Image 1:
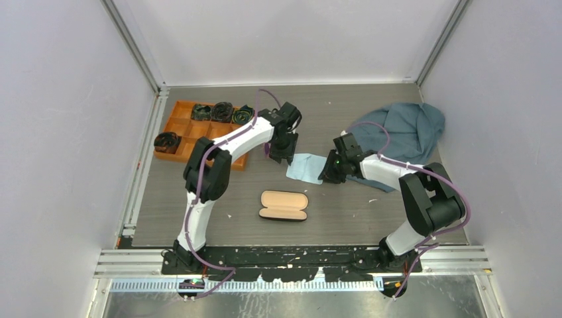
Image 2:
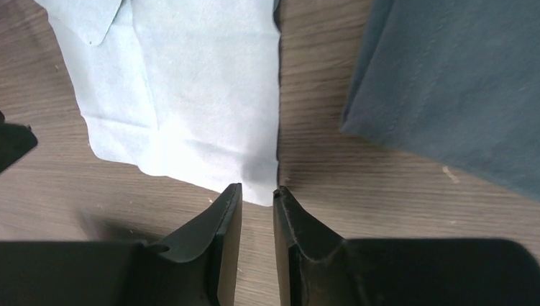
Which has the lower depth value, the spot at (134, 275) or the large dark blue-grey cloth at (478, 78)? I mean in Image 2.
The spot at (134, 275) is the nearer one.
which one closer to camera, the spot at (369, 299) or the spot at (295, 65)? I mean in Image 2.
The spot at (369, 299) is closer.
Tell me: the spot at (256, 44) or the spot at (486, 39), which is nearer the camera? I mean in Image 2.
The spot at (486, 39), I think.
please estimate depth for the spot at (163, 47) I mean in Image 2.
The camera is 14.0 cm from the spot at (163, 47).
